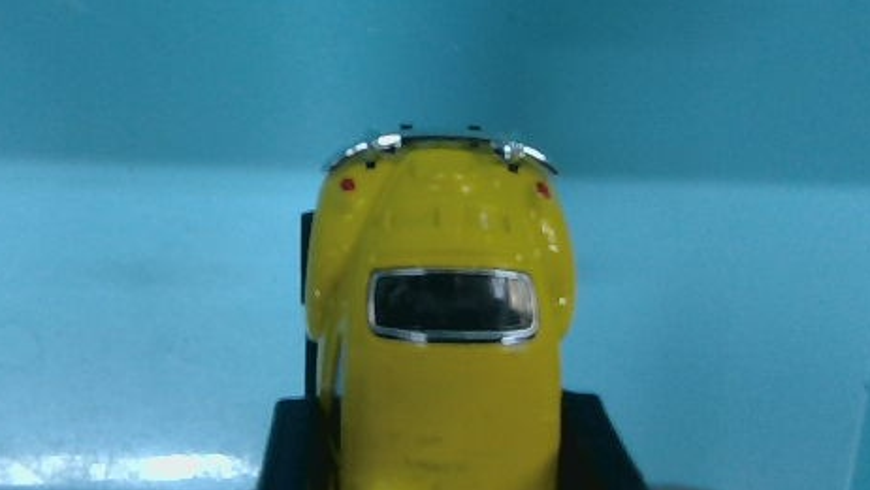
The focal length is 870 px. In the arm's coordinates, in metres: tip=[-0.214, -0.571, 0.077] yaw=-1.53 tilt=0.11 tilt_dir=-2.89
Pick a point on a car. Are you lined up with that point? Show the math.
Car: at (439, 277)
Going straight down, the gripper lands at: (437, 453)
Gap right in the picture ≈ -0.001 m
Gap up in the picture ≈ 0.041 m
Picture right, in the arm's axes = (cos(yaw), sin(yaw)) = (cos(-1.53), sin(-1.53)) = (0.041, -0.999)
Picture up, in the arm's axes = (-sin(yaw), cos(yaw)) = (0.999, 0.041)
Move = gap right * picture right + gap up * picture up = -0.001 * (0.041, -0.999) + 0.041 * (0.999, 0.041) = (0.041, 0.003) m
Target = tip + move = (-0.214, -0.571) + (0.041, 0.003) = (-0.173, -0.568) m
Length of the move = sqrt(0.041^2 + 0.003^2) = 0.041 m
Lined up (within 0.02 m)? 0.041 >= 0.02, so no
